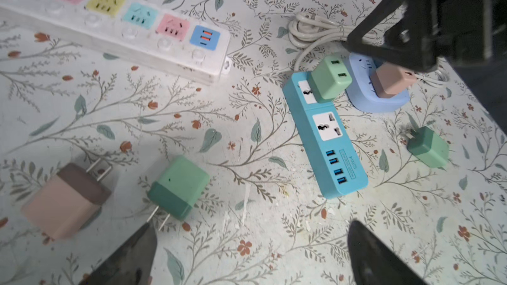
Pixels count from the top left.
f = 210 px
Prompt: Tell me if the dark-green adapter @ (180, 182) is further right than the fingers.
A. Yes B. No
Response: B. No

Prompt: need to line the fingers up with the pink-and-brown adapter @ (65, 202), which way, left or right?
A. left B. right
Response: A. left

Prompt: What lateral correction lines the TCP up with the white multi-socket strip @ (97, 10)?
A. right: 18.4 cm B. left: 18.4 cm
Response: B. left: 18.4 cm

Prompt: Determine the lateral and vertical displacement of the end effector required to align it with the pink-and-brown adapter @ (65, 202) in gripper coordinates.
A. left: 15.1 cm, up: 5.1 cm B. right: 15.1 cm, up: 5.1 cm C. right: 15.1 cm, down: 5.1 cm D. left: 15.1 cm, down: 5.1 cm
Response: D. left: 15.1 cm, down: 5.1 cm

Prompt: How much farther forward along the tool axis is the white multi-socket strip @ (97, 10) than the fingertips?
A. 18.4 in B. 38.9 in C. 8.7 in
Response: C. 8.7 in

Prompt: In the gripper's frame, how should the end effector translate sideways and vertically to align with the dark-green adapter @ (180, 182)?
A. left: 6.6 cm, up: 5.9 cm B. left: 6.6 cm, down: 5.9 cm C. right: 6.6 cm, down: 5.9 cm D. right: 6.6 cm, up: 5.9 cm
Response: B. left: 6.6 cm, down: 5.9 cm

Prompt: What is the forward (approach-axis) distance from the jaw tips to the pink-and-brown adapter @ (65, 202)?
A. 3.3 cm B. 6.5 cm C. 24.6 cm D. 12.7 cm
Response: B. 6.5 cm

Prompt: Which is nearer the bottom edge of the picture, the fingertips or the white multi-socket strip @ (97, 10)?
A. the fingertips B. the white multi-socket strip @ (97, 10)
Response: A. the fingertips

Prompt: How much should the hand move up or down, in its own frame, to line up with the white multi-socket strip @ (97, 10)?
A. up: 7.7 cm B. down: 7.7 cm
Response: A. up: 7.7 cm

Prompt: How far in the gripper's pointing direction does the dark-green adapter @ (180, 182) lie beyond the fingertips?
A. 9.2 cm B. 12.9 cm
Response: A. 9.2 cm

